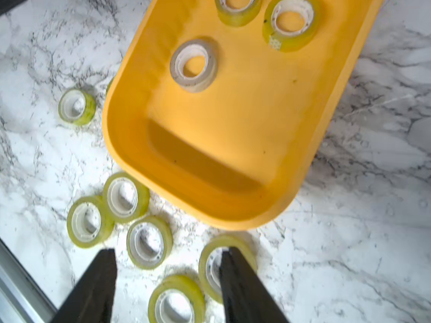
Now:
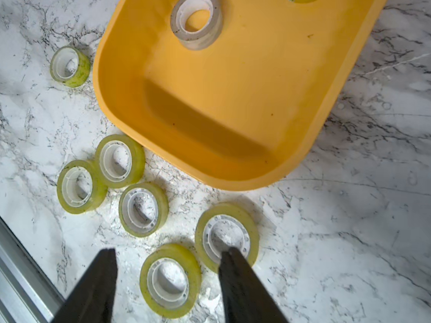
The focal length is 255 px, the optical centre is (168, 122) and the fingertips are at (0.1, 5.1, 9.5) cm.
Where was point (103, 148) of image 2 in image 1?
[110, 184]
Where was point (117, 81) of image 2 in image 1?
[123, 121]
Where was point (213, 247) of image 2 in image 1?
[215, 277]
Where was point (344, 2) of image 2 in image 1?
[323, 52]
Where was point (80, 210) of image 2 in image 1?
[89, 245]
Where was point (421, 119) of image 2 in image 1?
[394, 156]
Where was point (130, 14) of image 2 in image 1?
[136, 60]
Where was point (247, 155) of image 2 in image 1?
[244, 191]
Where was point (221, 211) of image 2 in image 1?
[222, 244]
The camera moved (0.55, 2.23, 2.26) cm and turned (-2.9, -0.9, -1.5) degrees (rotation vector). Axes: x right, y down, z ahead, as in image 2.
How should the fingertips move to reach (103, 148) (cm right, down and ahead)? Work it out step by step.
Match in image 1: (110, 184)
Lens distortion: small, but non-square pixels can throw off triangulation
Depth by eye ≈ 24.5 cm
Right of the camera ≈ -6.3 cm
Down from the camera ≈ 2.3 cm
Offset = (right, down, depth) − fingertips = (-6.3, 2.3, 24.5) − (0.1, 5.1, 9.5) = (-6.4, -2.8, 15.0) cm
Between the fingers? no
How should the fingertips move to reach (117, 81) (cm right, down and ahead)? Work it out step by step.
Match in image 1: (123, 121)
Lens distortion: small, but non-square pixels can throw off triangulation
Depth by eye ≈ 21.9 cm
Right of the camera ≈ -4.4 cm
Down from the camera ≈ -3.3 cm
Offset = (right, down, depth) − fingertips = (-4.4, -3.3, 21.9) − (0.1, 5.1, 9.5) = (-4.5, -8.4, 12.4) cm
Between the fingers? no
